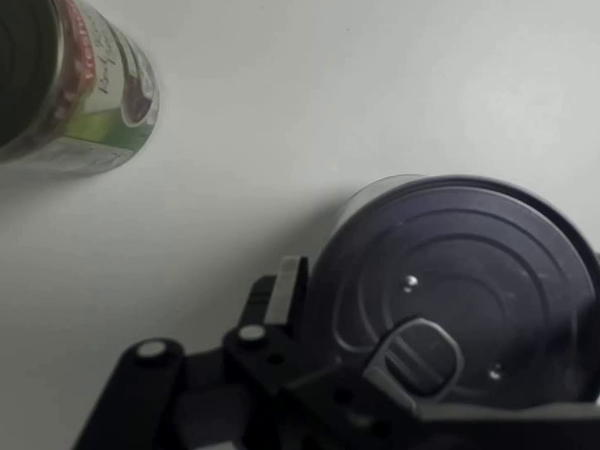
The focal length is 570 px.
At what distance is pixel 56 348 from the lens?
289 mm

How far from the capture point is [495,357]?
14.3 centimetres

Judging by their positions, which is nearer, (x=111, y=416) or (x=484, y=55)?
(x=111, y=416)

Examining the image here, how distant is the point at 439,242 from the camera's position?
5.70 inches

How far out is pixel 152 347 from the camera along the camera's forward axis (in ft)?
0.38

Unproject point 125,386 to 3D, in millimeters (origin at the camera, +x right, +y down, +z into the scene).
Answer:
(-31, 29, 104)

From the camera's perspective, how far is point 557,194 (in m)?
0.28

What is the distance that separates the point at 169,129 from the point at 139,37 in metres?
0.05

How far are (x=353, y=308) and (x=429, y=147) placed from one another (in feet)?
0.49

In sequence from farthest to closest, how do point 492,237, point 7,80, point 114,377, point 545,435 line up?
1. point 7,80
2. point 492,237
3. point 114,377
4. point 545,435

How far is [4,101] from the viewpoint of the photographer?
0.17m

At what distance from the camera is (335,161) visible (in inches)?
10.97

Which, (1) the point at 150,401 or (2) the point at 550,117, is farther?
(2) the point at 550,117

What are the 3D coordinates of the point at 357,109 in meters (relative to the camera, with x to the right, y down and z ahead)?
(0.029, -0.056, 0.277)

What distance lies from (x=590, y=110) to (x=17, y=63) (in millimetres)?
248

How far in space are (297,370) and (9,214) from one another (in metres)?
0.23

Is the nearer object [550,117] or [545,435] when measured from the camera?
[545,435]

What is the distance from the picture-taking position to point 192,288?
0.28 meters

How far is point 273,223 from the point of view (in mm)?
282

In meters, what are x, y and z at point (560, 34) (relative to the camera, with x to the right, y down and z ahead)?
(0.127, -0.093, 0.271)

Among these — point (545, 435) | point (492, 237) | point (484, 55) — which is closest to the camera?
point (545, 435)

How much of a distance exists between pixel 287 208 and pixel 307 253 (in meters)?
0.02

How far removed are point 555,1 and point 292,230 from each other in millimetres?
170
